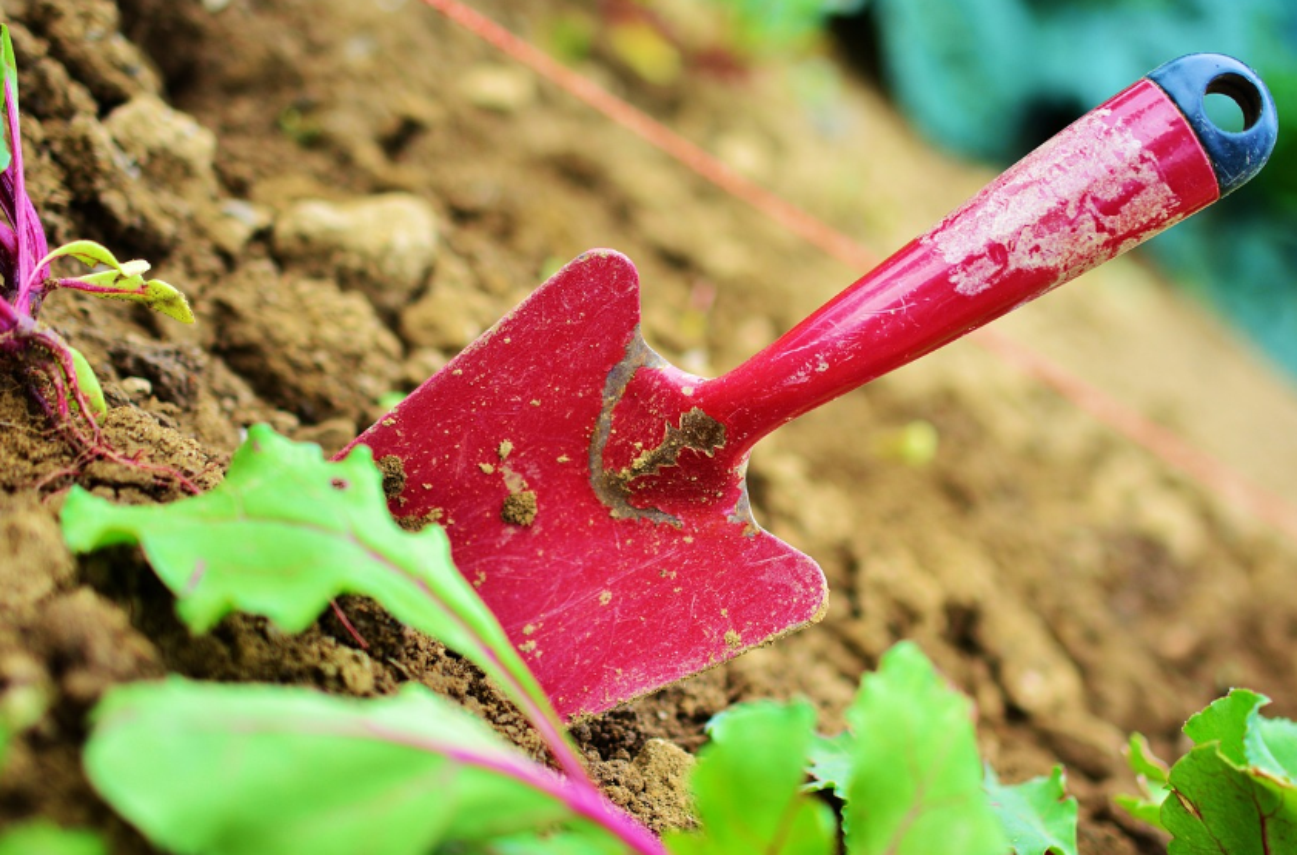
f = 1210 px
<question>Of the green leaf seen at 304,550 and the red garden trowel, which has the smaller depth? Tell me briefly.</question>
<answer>Closer: the green leaf</answer>
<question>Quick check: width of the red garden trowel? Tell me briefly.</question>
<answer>Maybe 9.1 cm.</answer>
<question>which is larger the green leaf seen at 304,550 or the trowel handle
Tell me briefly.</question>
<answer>my pick is the trowel handle</answer>
